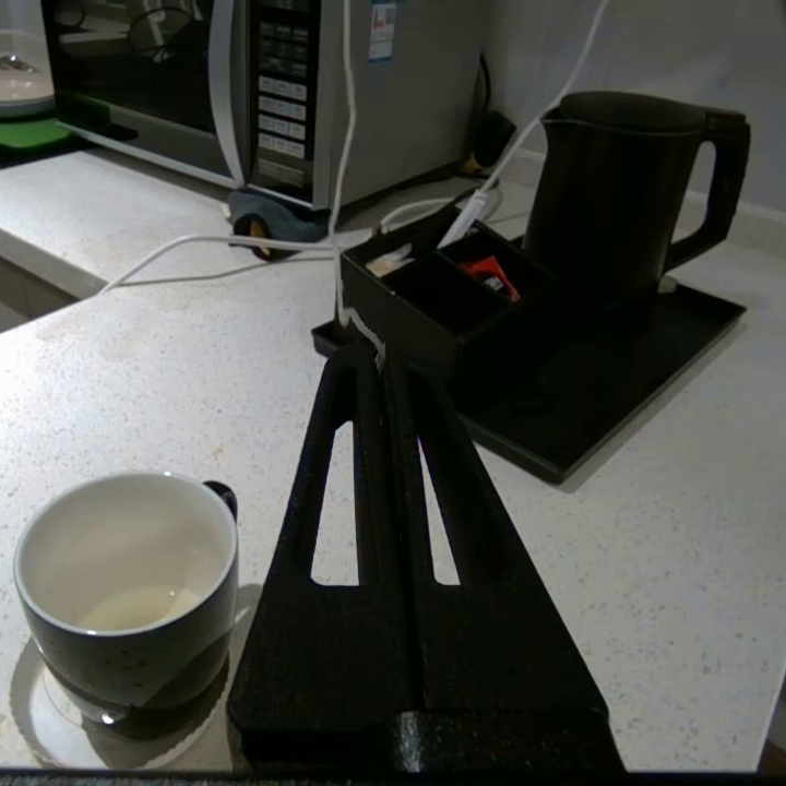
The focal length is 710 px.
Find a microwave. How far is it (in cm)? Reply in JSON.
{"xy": [197, 80], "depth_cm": 79.4}
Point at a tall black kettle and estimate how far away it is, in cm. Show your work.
Position in the image: (628, 138)
Opposite edges: (619, 309), (651, 98)
Apparent size = √((651 - 619)² + (309 - 98)²) = 213 px
True size ≈ 17.6 cm
Depth = focal length × true size / apparent size = 710 × 17.6 / 213 = 58.7 cm
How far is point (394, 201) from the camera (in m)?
0.883
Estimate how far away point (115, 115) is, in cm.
92.1
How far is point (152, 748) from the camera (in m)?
0.321
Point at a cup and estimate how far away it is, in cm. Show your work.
Position in the image: (128, 547)
Opposite edges: (126, 474), (126, 724)
Apparent size = 724 - 474 = 250 px
True size ≈ 10.7 cm
Depth = focal length × true size / apparent size = 710 × 10.7 / 250 = 30.4 cm
